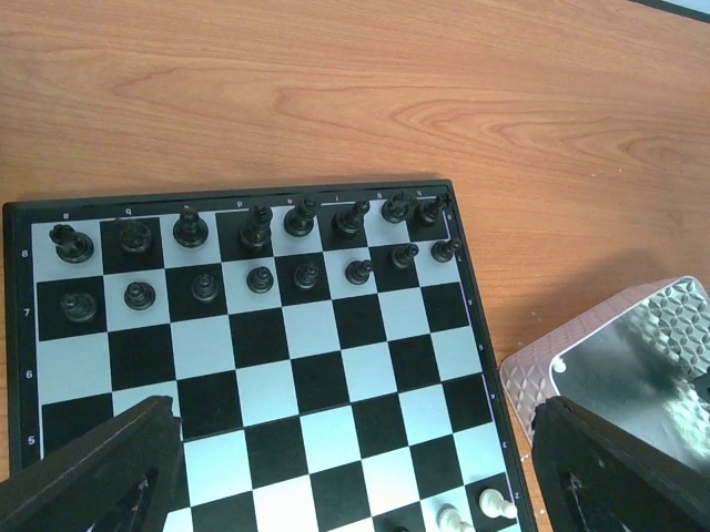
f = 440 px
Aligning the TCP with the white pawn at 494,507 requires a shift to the right.
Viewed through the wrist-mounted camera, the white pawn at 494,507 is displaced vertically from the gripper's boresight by 6.7 in down.
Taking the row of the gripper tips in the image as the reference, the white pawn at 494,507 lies below it.
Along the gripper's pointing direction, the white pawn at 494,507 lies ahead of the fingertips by 4.1 in.
